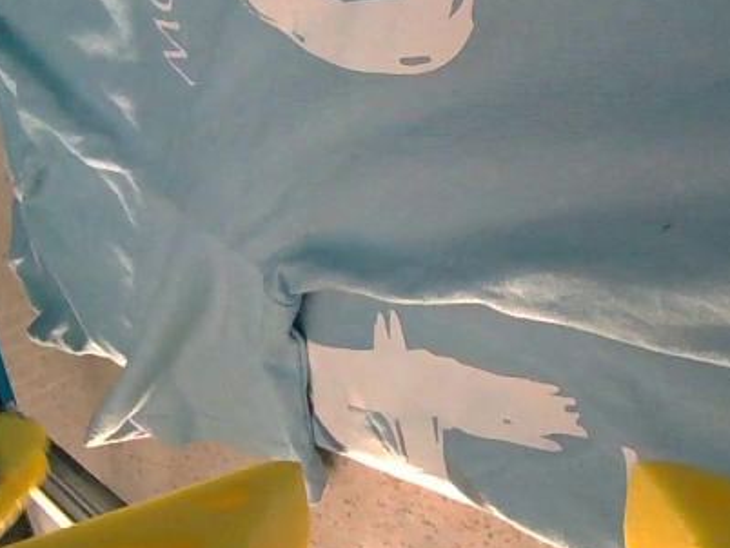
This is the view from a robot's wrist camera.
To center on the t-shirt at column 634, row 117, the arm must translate right.
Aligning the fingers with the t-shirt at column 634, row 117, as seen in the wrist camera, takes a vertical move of 2.4 centimetres up.
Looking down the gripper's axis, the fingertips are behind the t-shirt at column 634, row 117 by 8.7 centimetres.
